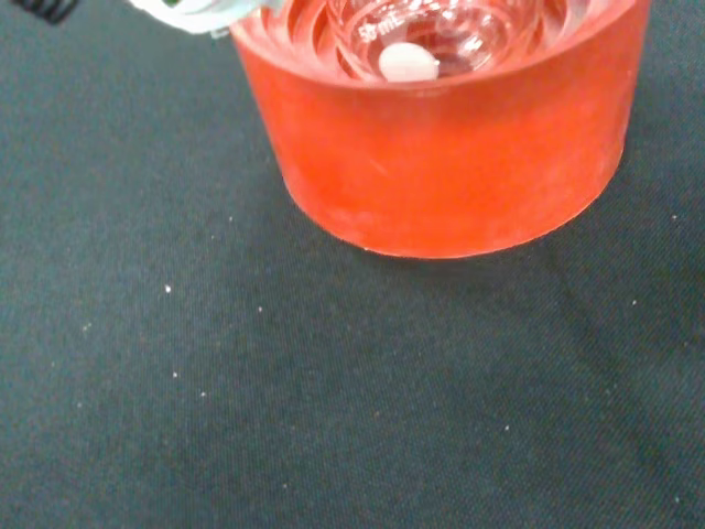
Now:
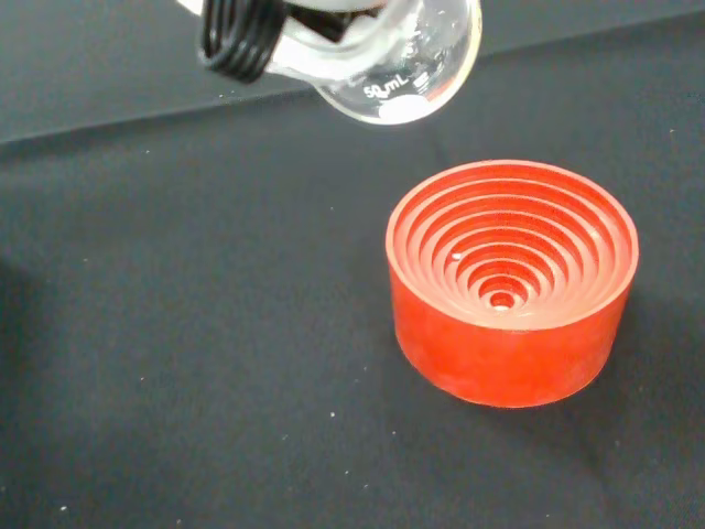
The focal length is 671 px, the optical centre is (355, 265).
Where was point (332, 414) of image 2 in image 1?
[167, 289]
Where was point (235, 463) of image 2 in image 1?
[5, 369]
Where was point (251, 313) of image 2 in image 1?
[78, 158]
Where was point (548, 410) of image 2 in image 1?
[512, 257]
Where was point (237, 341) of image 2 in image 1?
[49, 196]
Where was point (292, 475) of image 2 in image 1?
[88, 383]
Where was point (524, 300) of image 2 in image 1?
hidden
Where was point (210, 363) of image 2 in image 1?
[5, 229]
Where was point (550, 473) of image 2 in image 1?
[510, 355]
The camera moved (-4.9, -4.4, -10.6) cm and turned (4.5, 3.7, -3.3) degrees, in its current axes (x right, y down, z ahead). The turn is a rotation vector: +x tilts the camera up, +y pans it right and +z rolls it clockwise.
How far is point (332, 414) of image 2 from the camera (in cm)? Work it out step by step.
Same point in image 1: (167, 289)
Lens distortion: small
With the camera's turn undone = (167, 289) rotated by (-4.5, -3.7, 3.3) degrees = (116, 331)
Disparity in x = 116 - 332 = -216 px
Pixels from centre = 116 - 355 = -239 px
Depth = (focal length * move right - pixels from centre * move ahead) / disparity = (671 * (-4.9) - (-239) * (-10.6)) / (-216) = (-3287.9 - 2533.4) / (-216) = -5821.3 / (-216) = 27.0 cm
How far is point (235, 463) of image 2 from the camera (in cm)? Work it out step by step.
Same point in image 1: (5, 369)
Lens distortion: small
With the camera's turn undone = (5, 369) rotated by (-4.5, -3.7, 3.3) degrees = (-65, 406)
Disparity in x = -65 - 235 = -300 px
Pixels from centre = -65 - 355 = -420 px
Depth = (focal length * move right - pixels from centre * move ahead) / disparity = (671 * (-4.9) - (-420) * (-10.6)) / (-300) = (-3287.9 - 4452) / (-300) = -7739.9 / (-300) = 25.8 cm
